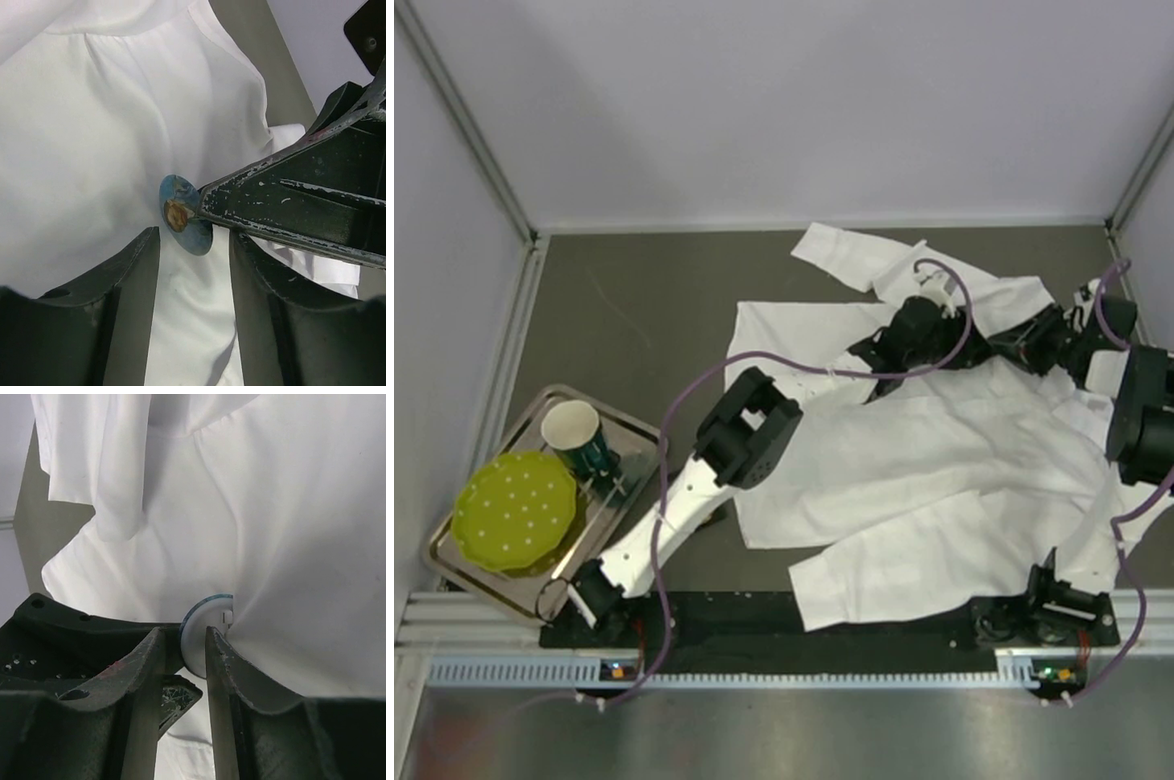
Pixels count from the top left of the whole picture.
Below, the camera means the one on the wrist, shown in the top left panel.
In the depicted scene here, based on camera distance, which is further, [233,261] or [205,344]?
[205,344]

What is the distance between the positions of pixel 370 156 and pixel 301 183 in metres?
0.035

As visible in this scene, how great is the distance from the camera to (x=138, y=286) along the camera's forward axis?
0.080m

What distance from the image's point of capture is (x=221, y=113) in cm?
21.5

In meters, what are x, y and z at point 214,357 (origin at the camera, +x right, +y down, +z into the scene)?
(0.012, 0.090, 0.171)

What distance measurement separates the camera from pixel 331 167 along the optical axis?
0.132m

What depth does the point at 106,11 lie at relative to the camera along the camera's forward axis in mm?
153

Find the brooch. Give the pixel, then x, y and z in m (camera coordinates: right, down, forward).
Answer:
(185, 212), at (-0.004, 0.009, 0.148)

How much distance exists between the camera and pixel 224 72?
0.224 metres

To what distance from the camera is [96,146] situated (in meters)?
0.146

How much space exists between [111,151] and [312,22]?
307 millimetres

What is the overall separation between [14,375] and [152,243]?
0.086 meters

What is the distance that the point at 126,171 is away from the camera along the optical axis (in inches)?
6.12

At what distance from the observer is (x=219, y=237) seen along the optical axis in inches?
7.59

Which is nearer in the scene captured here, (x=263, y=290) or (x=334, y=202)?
(x=263, y=290)

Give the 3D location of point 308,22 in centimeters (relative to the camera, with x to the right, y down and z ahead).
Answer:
(12.7, -18.9, 34.4)

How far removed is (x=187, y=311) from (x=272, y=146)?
14.6 centimetres

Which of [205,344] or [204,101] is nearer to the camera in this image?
[205,344]
